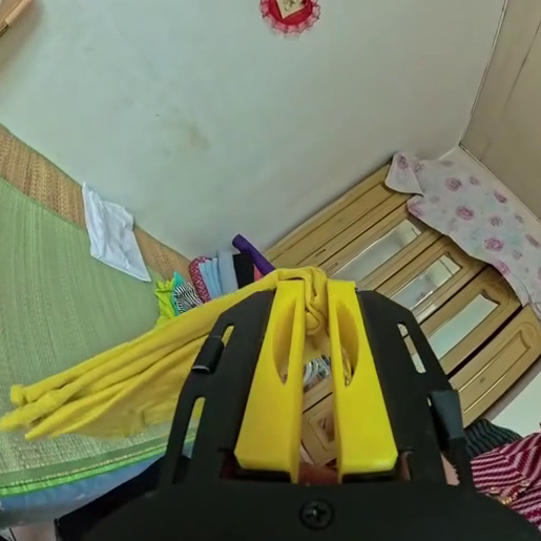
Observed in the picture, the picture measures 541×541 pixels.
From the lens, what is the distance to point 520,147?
2272 mm

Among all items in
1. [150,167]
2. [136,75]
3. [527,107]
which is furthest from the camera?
[527,107]

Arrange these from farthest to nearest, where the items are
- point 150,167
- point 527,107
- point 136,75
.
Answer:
point 527,107, point 150,167, point 136,75

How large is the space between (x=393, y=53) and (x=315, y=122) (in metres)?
0.741

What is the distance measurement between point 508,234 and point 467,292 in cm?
63.6

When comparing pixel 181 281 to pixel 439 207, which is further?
pixel 439 207

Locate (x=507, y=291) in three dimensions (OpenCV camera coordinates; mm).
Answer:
(1877, 141, 1848)

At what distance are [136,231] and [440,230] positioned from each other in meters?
2.237

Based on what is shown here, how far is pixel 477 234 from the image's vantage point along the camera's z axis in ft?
6.645

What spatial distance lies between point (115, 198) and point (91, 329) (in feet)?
2.967

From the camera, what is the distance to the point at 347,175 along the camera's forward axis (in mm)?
2507

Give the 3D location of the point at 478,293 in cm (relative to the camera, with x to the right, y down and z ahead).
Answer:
(166.5, 16.6, 198.4)

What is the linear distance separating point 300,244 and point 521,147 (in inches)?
104.17

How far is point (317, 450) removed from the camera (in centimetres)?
191.9

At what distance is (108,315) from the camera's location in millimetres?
937

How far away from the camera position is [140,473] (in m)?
0.590

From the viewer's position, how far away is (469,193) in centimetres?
222.0

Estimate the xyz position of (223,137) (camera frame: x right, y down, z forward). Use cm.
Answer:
(-27.8, -73.8, 156.2)

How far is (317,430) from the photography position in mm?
1996

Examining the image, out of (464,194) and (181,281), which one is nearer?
(181,281)

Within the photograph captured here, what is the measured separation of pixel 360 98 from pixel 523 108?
1882mm

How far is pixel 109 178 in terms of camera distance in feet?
4.448

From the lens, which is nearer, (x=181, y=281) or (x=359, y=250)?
(x=181, y=281)
